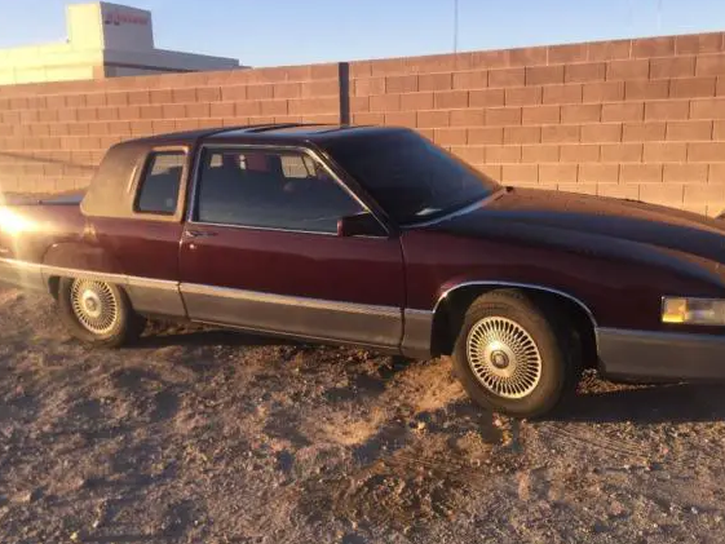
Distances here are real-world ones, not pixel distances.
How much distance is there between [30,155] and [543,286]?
40.1 ft

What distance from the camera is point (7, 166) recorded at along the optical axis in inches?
548

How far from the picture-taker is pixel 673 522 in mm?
3061

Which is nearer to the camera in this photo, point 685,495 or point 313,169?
point 685,495

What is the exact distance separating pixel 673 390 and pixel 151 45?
130 ft

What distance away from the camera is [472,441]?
152 inches

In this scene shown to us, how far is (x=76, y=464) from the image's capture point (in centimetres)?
371

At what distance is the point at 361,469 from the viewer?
3.60 m

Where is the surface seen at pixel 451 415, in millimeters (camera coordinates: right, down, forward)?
(500, 804, 4156)

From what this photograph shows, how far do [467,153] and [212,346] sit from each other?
556 centimetres

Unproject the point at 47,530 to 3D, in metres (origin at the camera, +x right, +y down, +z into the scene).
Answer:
(-1.34, 1.10, 3.13)

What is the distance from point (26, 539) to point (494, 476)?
2068 millimetres

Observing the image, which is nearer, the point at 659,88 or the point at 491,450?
the point at 491,450

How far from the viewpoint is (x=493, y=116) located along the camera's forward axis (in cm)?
967

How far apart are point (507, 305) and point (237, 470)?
5.31 feet

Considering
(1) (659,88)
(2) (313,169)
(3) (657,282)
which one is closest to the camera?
(3) (657,282)

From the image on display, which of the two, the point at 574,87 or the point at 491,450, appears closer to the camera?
the point at 491,450

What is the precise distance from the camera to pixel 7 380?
4909mm

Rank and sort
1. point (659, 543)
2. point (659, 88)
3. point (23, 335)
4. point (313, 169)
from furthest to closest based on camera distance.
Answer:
point (659, 88) → point (23, 335) → point (313, 169) → point (659, 543)

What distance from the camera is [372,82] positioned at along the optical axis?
33.8ft

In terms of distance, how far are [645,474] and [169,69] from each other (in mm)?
39554

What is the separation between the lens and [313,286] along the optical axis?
4431 mm

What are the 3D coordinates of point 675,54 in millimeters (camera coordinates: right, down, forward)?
(3590, -2492, 8591)
